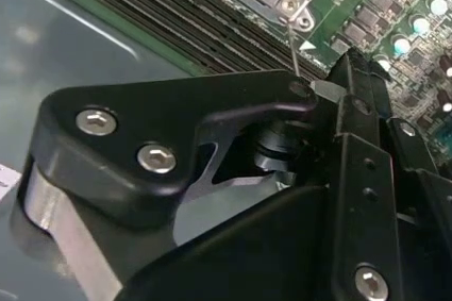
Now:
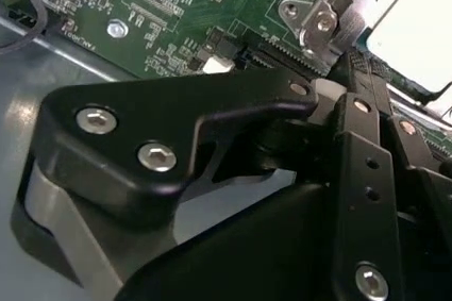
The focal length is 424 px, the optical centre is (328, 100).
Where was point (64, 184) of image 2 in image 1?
on the gripper
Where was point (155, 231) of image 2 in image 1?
on the gripper
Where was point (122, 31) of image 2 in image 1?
out of view
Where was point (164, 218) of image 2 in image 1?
on the gripper
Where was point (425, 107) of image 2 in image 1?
out of view
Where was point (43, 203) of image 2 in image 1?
on the gripper
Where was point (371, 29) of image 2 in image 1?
out of view
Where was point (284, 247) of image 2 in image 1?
on the gripper
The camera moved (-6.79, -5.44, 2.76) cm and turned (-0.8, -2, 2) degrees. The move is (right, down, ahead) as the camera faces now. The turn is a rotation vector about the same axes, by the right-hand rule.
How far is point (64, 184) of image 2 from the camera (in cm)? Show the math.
In image 1: it moves with the camera, so can't triangulate
Estimated depth ≈ 6.8 cm
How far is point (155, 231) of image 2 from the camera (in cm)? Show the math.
In image 1: it moves with the camera, so can't triangulate
Estimated depth ≈ 7.0 cm
